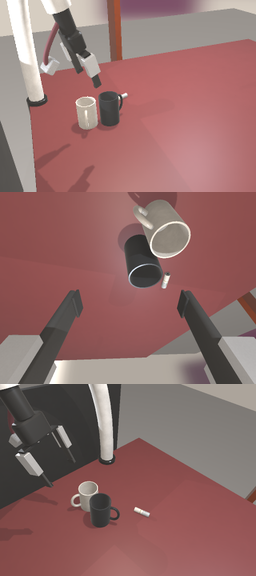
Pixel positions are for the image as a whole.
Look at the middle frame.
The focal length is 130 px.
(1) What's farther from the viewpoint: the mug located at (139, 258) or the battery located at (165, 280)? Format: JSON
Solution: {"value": "battery"}
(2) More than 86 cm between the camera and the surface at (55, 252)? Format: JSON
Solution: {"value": false}
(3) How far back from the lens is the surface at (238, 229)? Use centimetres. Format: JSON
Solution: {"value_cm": 35.3}
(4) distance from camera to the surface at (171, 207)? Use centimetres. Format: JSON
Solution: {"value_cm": 25.8}
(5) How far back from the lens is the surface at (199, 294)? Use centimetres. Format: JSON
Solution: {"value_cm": 57.5}
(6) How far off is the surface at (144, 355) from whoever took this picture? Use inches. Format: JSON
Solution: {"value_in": 51.5}
